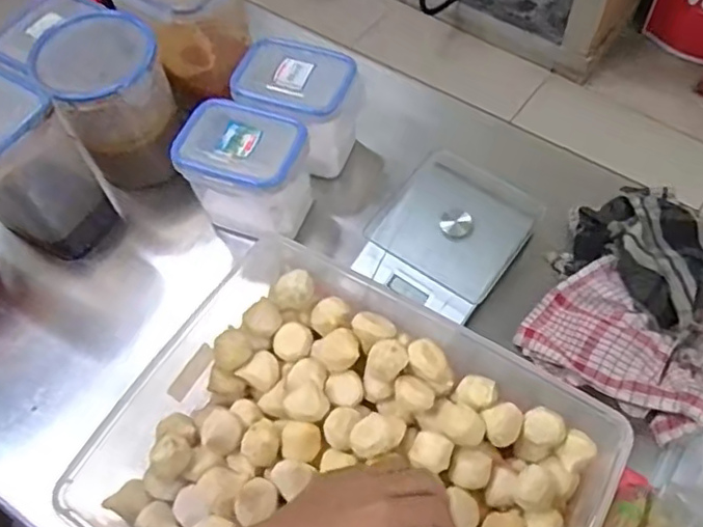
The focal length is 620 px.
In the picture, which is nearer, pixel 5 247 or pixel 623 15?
pixel 5 247

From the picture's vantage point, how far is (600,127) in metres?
1.819

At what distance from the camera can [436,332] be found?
63.7 centimetres

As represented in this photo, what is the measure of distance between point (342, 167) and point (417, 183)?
11.0 cm

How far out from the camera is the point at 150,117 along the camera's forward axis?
72.2cm

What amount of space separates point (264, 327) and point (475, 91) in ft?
5.743

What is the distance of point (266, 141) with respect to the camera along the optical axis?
647 millimetres

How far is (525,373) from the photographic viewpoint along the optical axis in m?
0.516

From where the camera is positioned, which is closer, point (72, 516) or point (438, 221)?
point (72, 516)

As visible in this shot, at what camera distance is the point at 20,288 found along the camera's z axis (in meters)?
0.734

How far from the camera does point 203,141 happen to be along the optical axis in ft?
2.144

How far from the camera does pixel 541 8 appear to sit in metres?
1.943

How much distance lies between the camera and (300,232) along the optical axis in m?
0.751

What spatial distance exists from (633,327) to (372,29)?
178.7cm

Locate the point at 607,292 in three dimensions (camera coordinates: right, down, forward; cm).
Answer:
(26.5, 2.9, 62.3)

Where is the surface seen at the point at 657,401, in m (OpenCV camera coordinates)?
(0.286, 0.129, 0.556)

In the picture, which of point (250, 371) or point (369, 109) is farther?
point (369, 109)

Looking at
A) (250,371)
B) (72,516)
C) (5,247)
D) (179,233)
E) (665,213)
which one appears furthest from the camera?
(179,233)

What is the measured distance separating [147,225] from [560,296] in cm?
49.7

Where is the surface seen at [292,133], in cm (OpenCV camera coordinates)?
(-5.9, -13.2, 64.6)

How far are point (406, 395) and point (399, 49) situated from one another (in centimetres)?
180.3

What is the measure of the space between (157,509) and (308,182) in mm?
372

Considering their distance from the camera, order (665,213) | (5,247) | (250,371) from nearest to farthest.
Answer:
1. (250,371)
2. (665,213)
3. (5,247)
